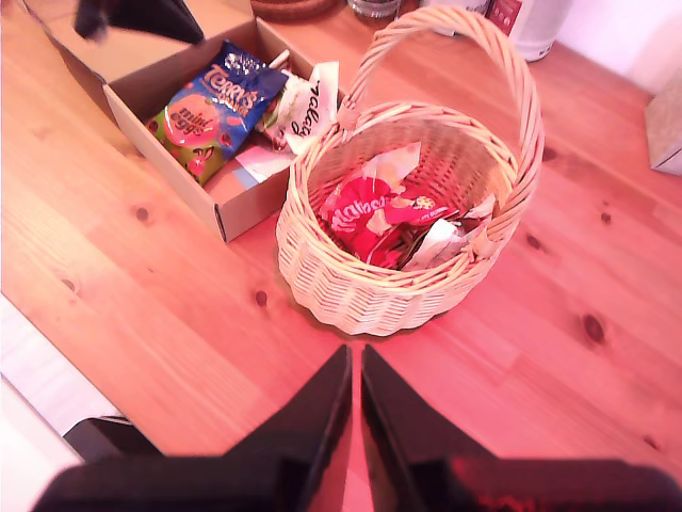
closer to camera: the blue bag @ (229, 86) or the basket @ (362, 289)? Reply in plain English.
The basket sits closer.

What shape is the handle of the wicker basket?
A curved arch

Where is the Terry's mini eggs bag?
It is in the open cardboard box next to the wicker basket.

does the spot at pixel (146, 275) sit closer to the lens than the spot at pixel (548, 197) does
yes

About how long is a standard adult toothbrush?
About 19 cm

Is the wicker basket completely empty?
No, there are wrappers or packets inside it.

